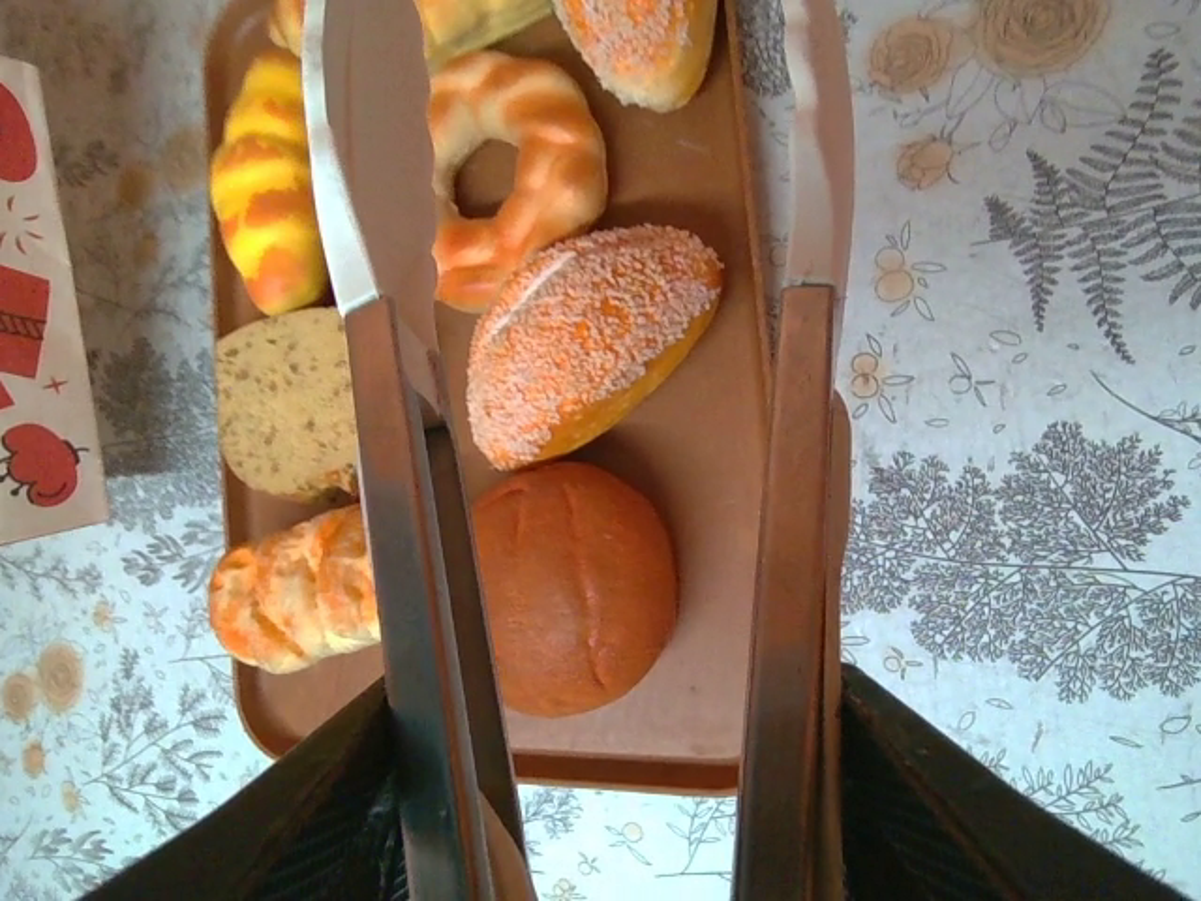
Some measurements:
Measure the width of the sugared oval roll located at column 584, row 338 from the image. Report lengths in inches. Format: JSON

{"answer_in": 2.5}

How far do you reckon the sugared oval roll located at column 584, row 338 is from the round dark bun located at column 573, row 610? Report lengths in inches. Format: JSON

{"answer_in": 3.6}

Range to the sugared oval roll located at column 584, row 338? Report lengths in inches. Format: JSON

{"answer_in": 9.5}

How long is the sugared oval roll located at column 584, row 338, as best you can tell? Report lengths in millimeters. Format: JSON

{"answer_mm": 108}

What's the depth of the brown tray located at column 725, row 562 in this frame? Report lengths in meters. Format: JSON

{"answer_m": 0.275}

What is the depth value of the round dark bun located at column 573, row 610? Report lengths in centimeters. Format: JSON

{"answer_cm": 24.5}

